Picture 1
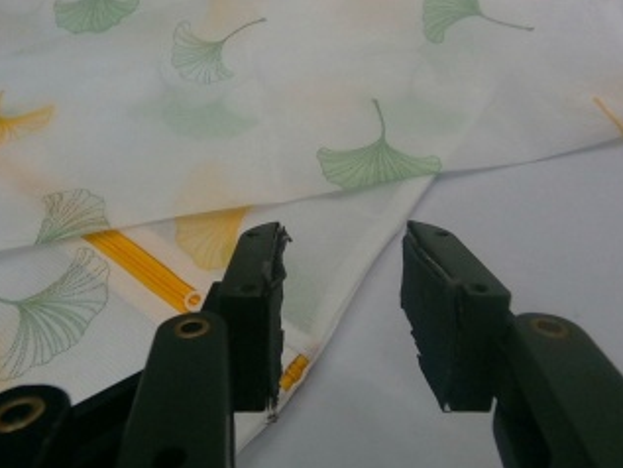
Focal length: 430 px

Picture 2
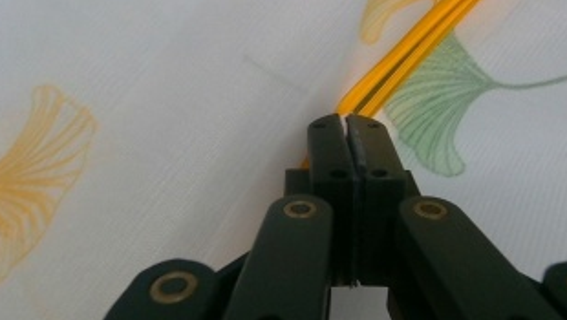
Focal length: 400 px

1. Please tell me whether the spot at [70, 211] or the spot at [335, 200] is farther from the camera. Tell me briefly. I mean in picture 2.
The spot at [70, 211] is the farther one.
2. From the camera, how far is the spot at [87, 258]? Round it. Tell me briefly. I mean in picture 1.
Depth: 18cm.
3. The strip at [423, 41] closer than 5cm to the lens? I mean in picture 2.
no
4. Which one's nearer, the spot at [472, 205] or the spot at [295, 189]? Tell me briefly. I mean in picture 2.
The closer one is the spot at [295, 189].
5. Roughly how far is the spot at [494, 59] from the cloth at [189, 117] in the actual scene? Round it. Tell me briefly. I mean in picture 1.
Around 17cm, point to point.
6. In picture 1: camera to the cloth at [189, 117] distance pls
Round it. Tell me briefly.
The cloth at [189, 117] sits about 23cm away.
